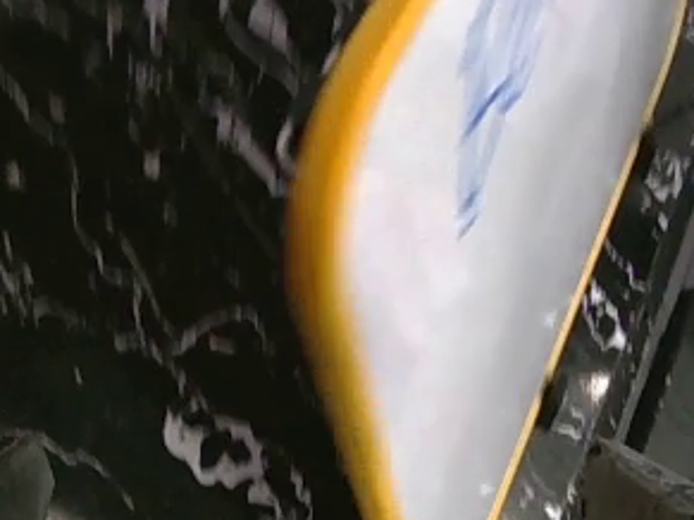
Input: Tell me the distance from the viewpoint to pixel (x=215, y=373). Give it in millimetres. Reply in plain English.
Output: Relative to the camera, pixel (x=215, y=373) sits at a depth of 319 mm.
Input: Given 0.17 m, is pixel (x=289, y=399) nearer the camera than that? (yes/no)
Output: no
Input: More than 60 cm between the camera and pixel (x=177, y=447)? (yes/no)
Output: no
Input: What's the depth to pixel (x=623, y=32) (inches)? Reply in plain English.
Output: Pixel (x=623, y=32) sits 12.4 in from the camera.
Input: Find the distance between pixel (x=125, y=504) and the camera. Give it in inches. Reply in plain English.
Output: The range from the camera to pixel (x=125, y=504) is 11.3 in.
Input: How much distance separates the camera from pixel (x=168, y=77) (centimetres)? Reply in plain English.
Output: Pixel (x=168, y=77) is at a depth of 32.3 cm.
